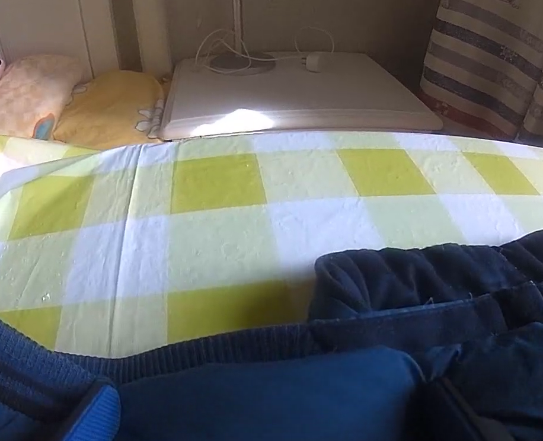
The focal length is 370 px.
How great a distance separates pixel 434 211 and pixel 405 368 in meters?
0.144

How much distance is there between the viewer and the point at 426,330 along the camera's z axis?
11.6 cm

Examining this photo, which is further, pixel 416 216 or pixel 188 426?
pixel 416 216

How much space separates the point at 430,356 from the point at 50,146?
320mm

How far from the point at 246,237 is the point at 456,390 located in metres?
0.132

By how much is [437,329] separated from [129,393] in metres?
0.107

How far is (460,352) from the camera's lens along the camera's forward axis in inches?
4.14

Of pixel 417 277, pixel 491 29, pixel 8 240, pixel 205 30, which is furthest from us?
pixel 205 30

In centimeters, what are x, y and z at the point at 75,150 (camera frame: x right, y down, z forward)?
(-16.9, -6.7, 28.5)

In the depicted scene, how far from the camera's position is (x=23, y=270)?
0.175 m

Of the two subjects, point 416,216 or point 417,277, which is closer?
point 417,277

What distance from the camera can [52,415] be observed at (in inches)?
3.09

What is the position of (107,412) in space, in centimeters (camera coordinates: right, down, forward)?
(-4.8, 5.3, 8.7)

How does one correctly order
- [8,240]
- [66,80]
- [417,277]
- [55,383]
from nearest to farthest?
[55,383], [417,277], [8,240], [66,80]

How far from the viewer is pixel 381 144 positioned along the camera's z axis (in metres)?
0.272

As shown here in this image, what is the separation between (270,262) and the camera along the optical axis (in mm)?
182

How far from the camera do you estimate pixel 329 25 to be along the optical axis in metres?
0.862

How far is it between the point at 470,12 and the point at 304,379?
0.806 metres

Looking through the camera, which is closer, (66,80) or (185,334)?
(185,334)

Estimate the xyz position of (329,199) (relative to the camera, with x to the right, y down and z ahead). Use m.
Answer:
(0.035, -0.013, 0.220)

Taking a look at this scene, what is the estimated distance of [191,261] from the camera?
0.596 feet

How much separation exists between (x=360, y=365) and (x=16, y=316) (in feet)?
0.553

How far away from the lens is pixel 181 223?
0.661ft
